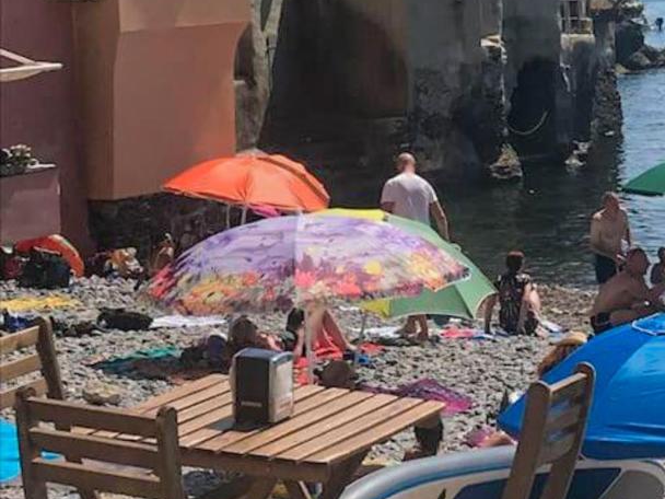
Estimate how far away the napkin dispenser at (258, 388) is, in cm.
549.2
